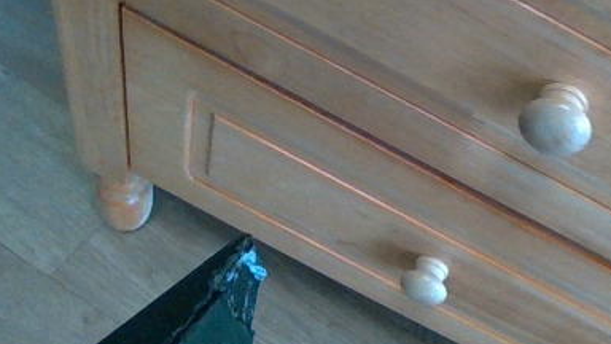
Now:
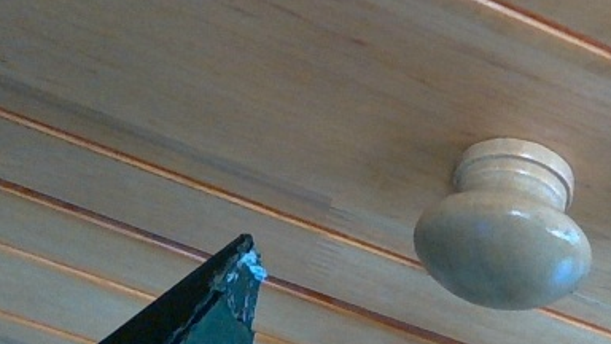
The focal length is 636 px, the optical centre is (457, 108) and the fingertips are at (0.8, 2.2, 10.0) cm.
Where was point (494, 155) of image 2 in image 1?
[554, 88]
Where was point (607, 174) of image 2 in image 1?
[601, 103]
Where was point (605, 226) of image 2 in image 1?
[601, 132]
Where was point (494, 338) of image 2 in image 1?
[540, 210]
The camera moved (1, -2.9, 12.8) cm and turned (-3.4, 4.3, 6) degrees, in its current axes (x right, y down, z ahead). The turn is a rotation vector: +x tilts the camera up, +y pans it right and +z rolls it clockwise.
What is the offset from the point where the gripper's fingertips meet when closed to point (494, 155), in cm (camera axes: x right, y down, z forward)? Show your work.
Match in image 1: (554, 88)
Lens distortion: small
Corrected for the turn = (554, 88) rotated by (3.4, -4.3, -6) degrees = (501, 43)
Parallax in y = 43 - 155 = -112 px
Pixels from centre = 43 - 108 = -65 px
Depth = (focal length * move down - pixels from centre * move ahead) / parallax = (636 * (-2.9) - (-65) * 12.8) / (-112) = (-1844.4 - (-832)) / (-112) = -1012.4 / (-112) = 9.0 cm
Right of the camera = (x - centre x) * depth / focal length = (494 - 457) * 9.0 / 636 = 0.5 cm
Down from the camera = (y - centre y) * depth / focal length = (155 - 108) * 9.0 / 636 = 0.7 cm
Offset = (right, down, depth) - fingertips = (0.5, 0.7, 9.0) - (0.8, 2.2, 10.0) = (-0.3, -1.5, -1.0) cm
Is that point where the fingertips would close? no
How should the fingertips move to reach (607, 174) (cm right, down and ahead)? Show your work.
Match in image 1: (601, 103)
Lens distortion: small
Corrected for the turn = (601, 103) rotated by (3.4, -4.3, -6) degrees = (549, 53)
Parallax in y = 53 - 174 = -121 px
Pixels from centre = 53 - 108 = -55 px
Depth = (focal length * move down - pixels from centre * move ahead) / parallax = (636 * (-2.9) - (-55) * 12.8) / (-121) = (-1844.4 - (-704)) / (-121) = -1140.4 / (-121) = 9.4 cm
Right of the camera = (x - centre x) * depth / focal length = (607 - 457) * 9.4 / 636 = 2.2 cm
Down from the camera = (y - centre y) * depth / focal length = (174 - 108) * 9.4 / 636 = 1.0 cm
Offset = (right, down, depth) - fingertips = (2.2, 1.0, 9.4) - (0.8, 2.2, 10.0) = (1.4, -1.2, -0.6) cm
Is that point where the fingertips would close? maybe
